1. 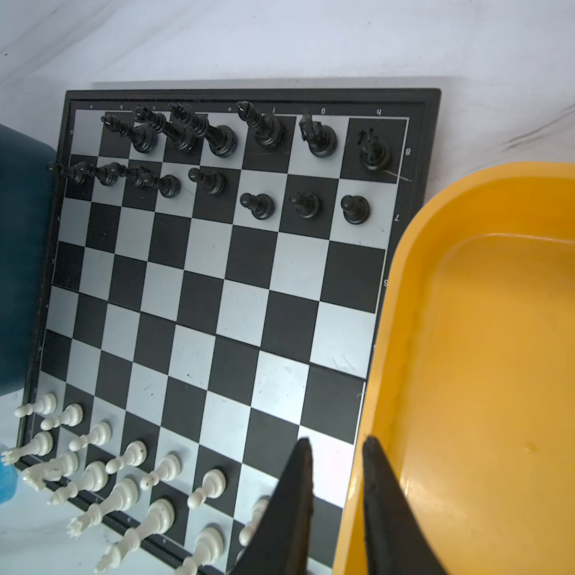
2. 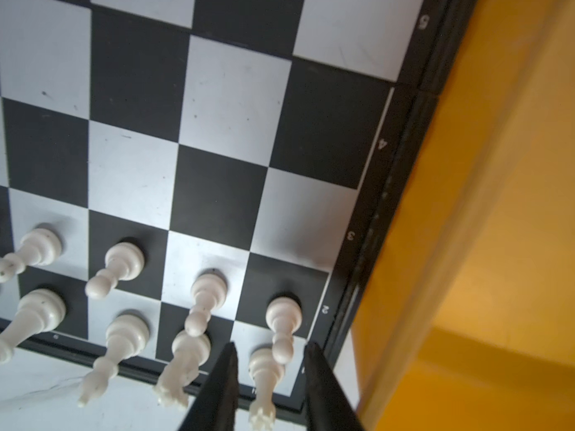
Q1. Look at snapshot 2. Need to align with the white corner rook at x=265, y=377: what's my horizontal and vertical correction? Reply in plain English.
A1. Roughly 0.0 centimetres right and 3.5 centimetres down.

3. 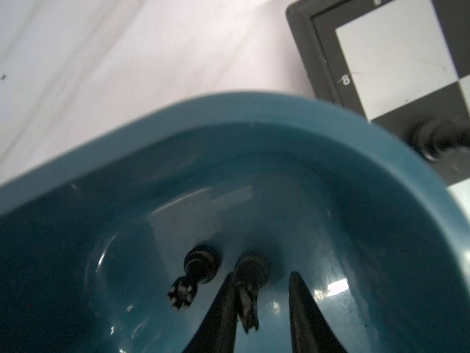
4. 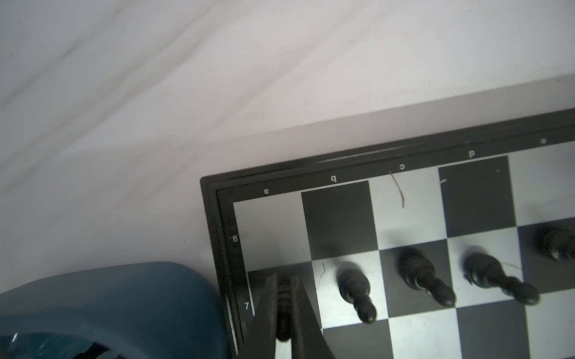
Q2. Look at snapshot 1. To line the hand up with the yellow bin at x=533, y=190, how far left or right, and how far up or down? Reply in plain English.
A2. You'd go 8.4 centimetres right and 5.6 centimetres up.

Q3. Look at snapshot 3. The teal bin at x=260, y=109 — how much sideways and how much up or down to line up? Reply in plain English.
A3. Slide 0.0 centimetres left and 8.1 centimetres up.

